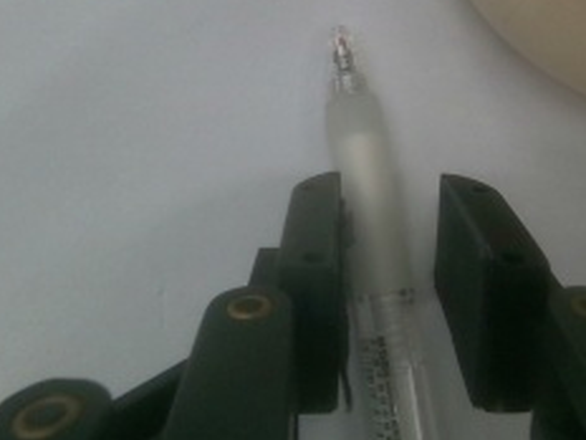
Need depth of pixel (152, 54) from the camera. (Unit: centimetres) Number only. 11.9
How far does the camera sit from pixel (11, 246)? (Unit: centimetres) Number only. 11.5
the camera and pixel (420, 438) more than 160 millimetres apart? No
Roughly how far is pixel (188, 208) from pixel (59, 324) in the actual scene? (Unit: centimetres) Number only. 3.3
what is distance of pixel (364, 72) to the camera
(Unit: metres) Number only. 0.116
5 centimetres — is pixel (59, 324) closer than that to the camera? No
